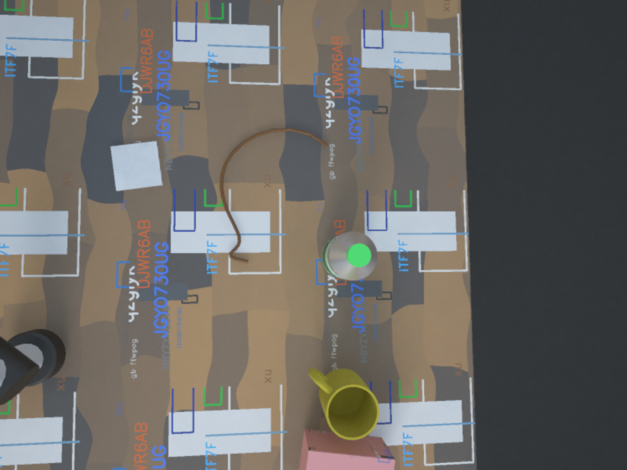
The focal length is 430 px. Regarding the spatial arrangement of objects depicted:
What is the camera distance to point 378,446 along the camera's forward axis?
0.64 metres

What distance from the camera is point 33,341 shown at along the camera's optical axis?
60.2 cm

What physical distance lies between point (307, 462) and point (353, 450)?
0.228 feet

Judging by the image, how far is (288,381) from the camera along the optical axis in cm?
66.6

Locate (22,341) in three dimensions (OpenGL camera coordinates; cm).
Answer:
(-40.7, -14.9, -60.1)

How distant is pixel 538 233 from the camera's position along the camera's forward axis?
5.508ft

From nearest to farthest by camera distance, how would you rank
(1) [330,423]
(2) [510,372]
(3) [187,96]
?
(1) [330,423] < (3) [187,96] < (2) [510,372]

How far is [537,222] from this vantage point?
66.18 inches

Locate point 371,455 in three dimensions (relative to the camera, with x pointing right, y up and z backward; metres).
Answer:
(0.080, -0.307, -0.598)

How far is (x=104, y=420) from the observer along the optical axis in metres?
0.64

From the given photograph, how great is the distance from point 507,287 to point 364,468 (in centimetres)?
126.3

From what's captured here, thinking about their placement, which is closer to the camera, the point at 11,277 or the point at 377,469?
the point at 377,469

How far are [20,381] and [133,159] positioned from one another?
0.34m

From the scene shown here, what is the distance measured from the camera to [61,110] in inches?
26.02

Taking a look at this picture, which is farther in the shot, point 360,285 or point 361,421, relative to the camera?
point 360,285

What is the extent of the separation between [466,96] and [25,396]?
1.67m

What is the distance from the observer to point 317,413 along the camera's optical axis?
667mm

